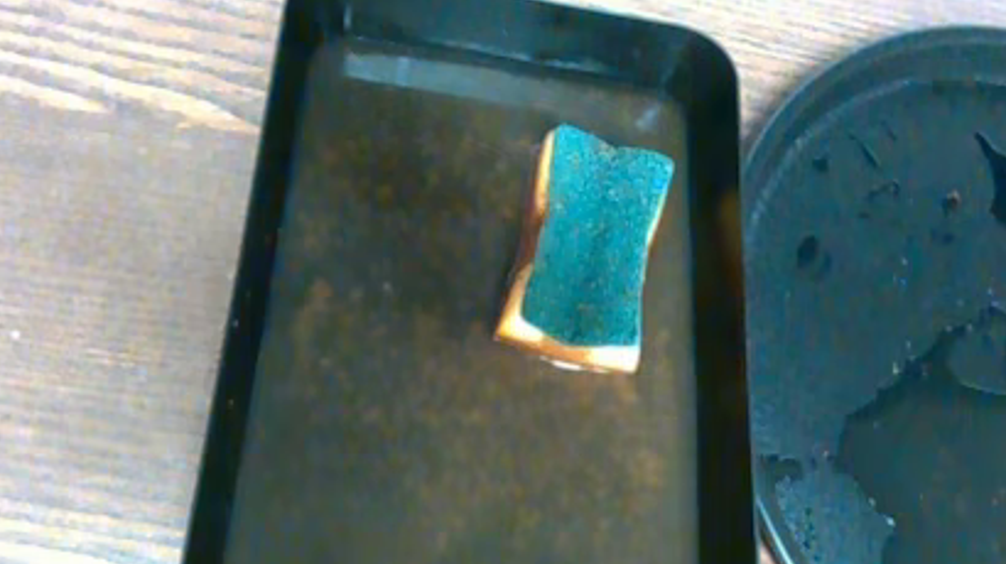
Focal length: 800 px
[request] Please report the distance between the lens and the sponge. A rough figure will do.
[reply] 32 cm
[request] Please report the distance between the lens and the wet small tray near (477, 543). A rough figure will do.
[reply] 29 cm
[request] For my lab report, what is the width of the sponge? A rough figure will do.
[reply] 5 cm
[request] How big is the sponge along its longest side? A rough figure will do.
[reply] 9 cm
